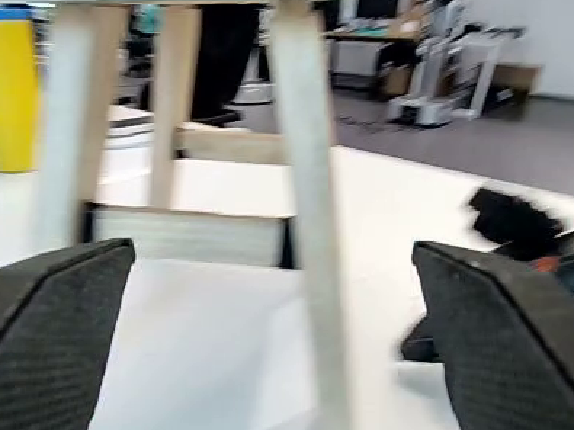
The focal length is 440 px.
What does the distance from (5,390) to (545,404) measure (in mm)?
69

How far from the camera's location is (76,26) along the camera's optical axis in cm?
16.8

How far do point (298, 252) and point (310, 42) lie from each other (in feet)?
0.278

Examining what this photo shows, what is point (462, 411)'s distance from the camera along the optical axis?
3.11 inches

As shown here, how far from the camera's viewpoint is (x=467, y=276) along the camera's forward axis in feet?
0.252

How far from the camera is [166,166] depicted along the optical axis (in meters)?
0.351

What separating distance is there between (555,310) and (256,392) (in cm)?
22.9

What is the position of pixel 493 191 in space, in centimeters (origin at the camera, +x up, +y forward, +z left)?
(1.5, 27.5, -12.6)

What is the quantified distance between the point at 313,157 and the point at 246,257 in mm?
57

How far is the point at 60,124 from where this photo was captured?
0.611ft

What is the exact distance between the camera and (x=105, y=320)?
0.085 m

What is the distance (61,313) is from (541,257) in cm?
27.3

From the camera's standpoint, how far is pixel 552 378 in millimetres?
56

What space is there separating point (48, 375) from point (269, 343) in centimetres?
24.8

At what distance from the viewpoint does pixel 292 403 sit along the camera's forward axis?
0.853 feet

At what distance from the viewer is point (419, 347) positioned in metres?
0.279

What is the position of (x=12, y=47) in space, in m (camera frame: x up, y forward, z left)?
(0.213, 0.549, 0.350)

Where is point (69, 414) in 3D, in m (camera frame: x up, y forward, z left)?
(-0.033, 0.071, 0.036)
